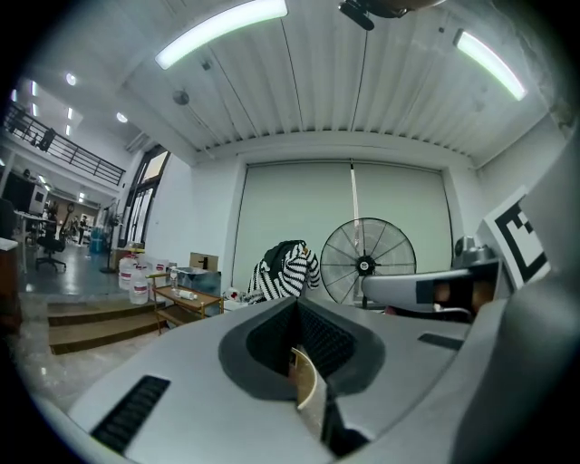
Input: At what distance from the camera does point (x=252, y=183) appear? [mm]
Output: 2143 millimeters.
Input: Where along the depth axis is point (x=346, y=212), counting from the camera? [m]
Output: 1.791 meters.
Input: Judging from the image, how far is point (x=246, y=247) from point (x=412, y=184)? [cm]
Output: 275.9 centimeters.
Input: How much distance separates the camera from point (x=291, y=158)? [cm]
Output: 204.3 centimeters.
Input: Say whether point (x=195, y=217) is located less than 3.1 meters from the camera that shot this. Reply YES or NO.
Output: YES.
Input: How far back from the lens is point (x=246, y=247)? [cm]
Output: 193.0 centimeters.
